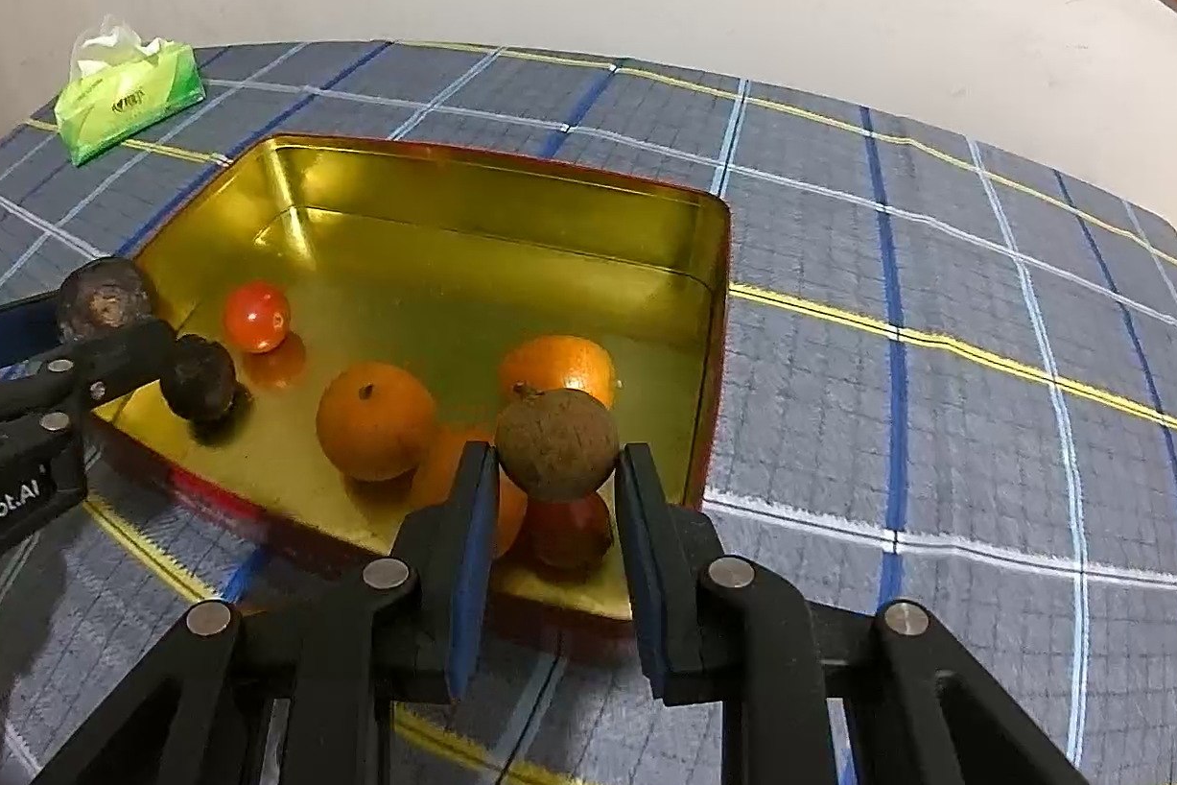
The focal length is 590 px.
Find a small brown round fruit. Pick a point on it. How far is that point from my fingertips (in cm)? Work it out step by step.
Where the fingertips would meet: at (560, 471), depth ≈ 12.9 cm
Small brown round fruit: at (555, 440), depth ≈ 11.0 cm
Forward = object depth - fingertip depth = 11.0 - 12.9 = -1.9 cm
Right of the fingertips ≈ -0.1 cm
Down from the fingertips ≈ -1.2 cm
Total distance = √(forward² + right² + down²) = √((-1.9)² + (-0.1)² + (-1.2)²) = 2.2 cm
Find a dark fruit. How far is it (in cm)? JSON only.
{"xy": [199, 384], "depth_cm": 19.8}
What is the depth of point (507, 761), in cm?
13.1
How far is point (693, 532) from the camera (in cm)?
8.7
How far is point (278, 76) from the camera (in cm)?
45.1
